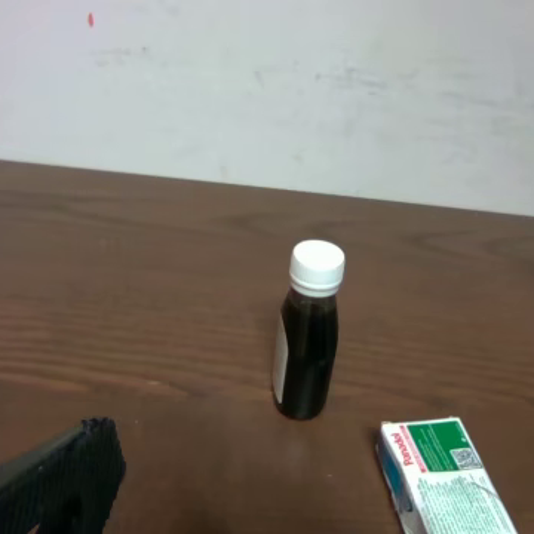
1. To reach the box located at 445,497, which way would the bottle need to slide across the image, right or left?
Right.
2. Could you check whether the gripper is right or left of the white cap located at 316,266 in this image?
Right.
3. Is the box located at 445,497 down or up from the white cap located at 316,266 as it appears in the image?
Down.
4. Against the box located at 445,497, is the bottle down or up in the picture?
Up.
